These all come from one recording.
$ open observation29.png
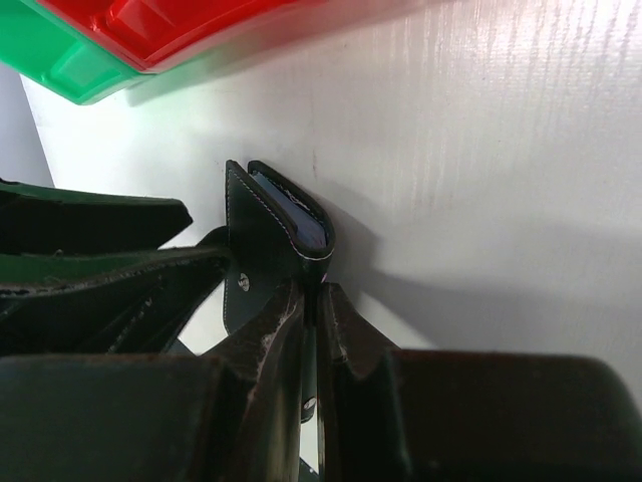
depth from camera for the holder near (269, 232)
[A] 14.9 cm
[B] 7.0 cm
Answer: A
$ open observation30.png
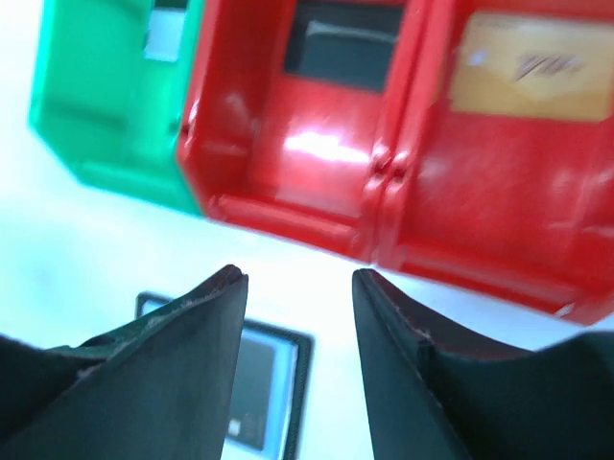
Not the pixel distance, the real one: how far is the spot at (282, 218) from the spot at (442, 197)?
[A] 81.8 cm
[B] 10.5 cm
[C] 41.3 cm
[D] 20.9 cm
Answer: B
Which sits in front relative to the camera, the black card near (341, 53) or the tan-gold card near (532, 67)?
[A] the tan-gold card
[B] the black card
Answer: A
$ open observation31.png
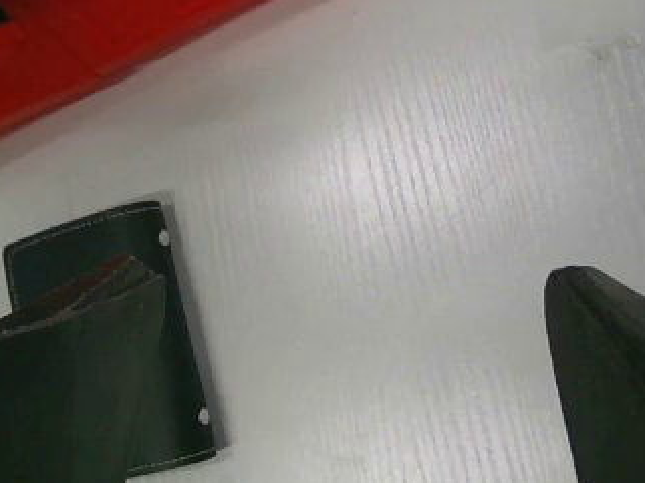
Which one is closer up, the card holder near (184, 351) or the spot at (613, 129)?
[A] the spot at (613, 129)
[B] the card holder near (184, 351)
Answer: A
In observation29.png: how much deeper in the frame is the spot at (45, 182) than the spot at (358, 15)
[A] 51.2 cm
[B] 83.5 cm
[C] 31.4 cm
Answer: A
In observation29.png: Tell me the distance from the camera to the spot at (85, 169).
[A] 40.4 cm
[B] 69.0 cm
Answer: A
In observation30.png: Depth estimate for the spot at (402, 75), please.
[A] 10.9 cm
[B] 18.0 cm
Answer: B
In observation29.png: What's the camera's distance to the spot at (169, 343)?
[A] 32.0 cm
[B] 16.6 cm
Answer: B
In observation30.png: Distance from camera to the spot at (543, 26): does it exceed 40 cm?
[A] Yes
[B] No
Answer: B
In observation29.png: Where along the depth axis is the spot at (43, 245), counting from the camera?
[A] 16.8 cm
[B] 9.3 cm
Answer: A
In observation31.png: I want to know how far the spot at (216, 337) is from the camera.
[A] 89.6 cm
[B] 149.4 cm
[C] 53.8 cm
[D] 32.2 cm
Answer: D
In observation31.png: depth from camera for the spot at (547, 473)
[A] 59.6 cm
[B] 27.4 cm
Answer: B
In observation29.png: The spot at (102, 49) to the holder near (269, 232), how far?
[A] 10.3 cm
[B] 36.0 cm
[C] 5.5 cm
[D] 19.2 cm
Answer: A
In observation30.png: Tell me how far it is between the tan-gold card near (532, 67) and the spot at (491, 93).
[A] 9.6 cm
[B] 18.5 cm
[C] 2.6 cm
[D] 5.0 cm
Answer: C
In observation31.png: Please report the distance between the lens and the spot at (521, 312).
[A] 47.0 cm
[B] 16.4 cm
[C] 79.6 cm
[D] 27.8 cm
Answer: D
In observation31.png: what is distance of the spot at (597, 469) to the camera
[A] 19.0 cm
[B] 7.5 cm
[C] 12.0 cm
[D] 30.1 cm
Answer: C
